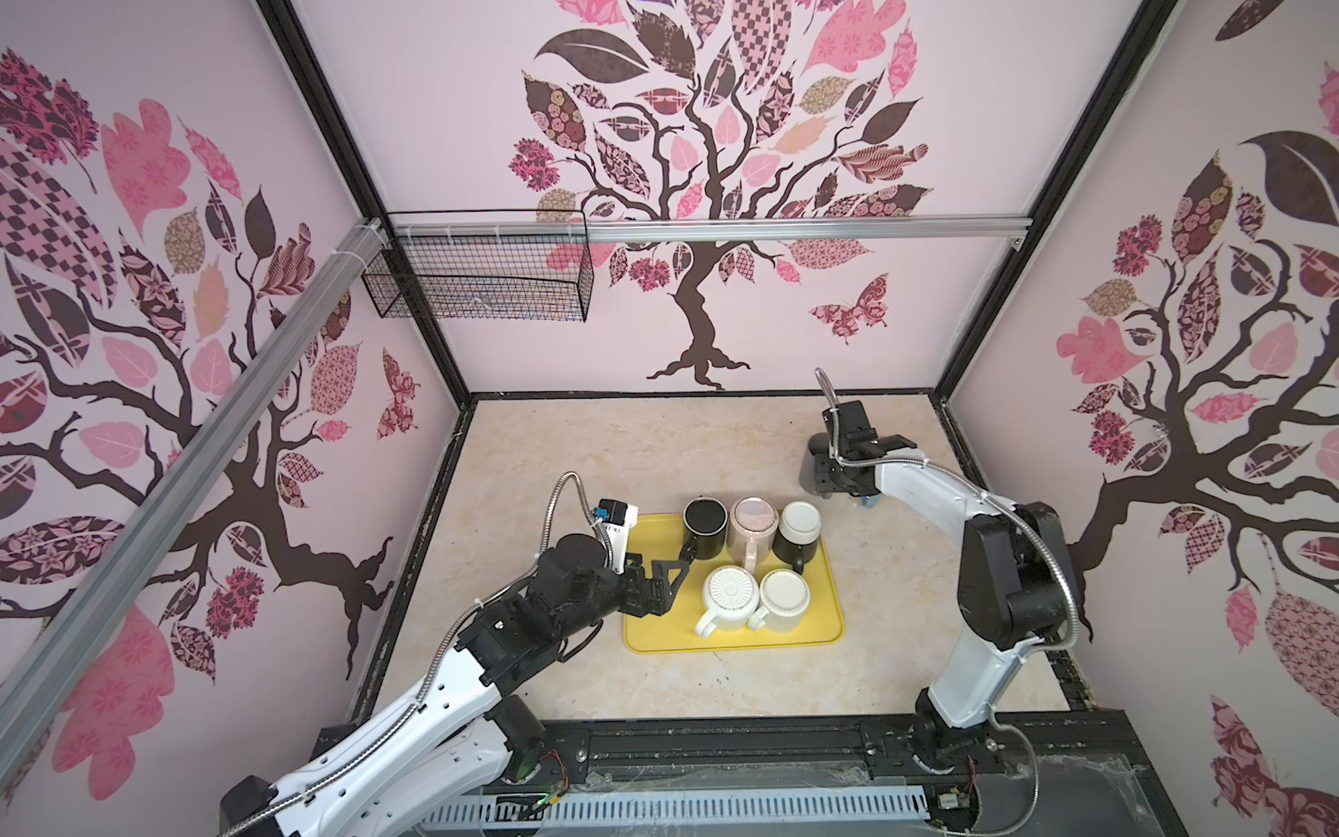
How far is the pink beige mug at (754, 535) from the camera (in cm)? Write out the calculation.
Physical size: about 13.8 cm
Endpoints: (754, 495), (754, 575)
Size in pixels = 575 - 495 = 80 px
Focal length: about 510 px
Depth = focal length * physical size / size in pixels = 510 * 13.8 / 80 = 88.0 cm
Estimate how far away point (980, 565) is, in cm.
50.3
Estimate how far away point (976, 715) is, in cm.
62.9
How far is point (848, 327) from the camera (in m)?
1.167
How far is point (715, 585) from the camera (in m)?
0.834
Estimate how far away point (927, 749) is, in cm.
68.1
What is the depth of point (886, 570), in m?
0.951
